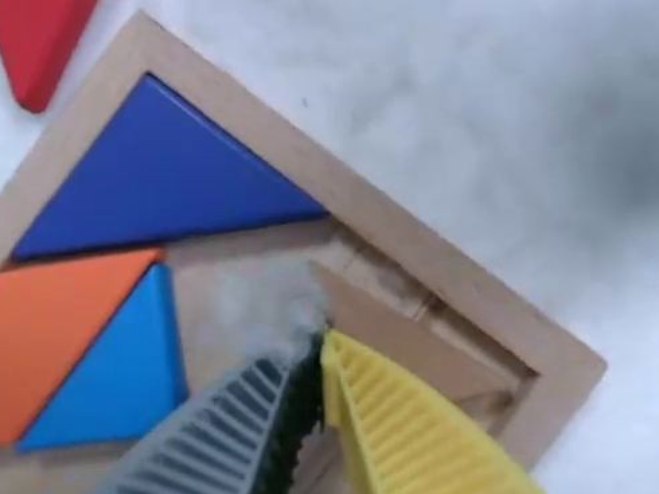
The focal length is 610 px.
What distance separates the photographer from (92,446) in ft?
0.450

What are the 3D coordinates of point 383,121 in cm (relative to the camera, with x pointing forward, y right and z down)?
(13.4, 1.2, -2.8)

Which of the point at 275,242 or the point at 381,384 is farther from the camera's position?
the point at 275,242

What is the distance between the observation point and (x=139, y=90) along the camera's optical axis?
12.9 centimetres

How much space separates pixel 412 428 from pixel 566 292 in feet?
0.175

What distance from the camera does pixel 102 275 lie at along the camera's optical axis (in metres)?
0.128

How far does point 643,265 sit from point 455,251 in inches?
1.64

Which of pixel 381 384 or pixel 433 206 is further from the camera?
pixel 433 206

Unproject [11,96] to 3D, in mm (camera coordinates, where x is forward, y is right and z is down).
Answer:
(143, -73, -35)

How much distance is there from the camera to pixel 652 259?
12.8cm

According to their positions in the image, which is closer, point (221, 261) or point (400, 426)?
point (400, 426)

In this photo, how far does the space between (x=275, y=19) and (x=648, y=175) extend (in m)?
0.089

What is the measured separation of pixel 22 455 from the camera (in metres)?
0.139

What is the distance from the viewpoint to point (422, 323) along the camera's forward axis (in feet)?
0.423

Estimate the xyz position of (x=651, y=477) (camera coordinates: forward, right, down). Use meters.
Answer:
(0.127, 0.068, 0.048)

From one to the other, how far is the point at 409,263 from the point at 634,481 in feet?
0.218

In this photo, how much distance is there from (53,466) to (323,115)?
9.8 centimetres

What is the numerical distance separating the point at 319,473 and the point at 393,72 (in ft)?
0.293

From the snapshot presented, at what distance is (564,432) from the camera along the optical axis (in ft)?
0.422

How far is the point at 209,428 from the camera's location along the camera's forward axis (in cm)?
9.7

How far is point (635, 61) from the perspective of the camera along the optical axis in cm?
12.9
